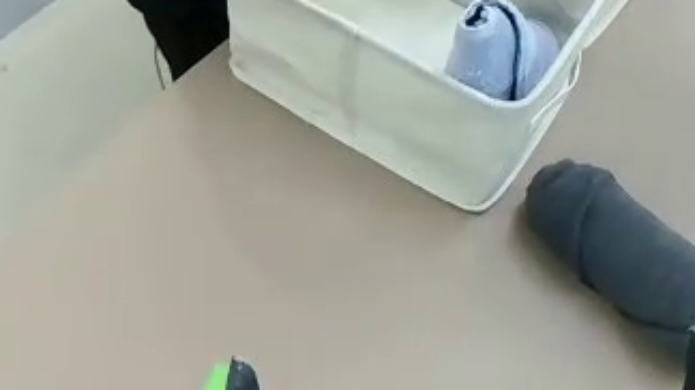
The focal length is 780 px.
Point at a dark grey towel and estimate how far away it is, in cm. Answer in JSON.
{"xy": [663, 283], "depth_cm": 55.8}
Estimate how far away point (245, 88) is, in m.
0.704
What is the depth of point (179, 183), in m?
0.640
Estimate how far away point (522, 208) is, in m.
0.659
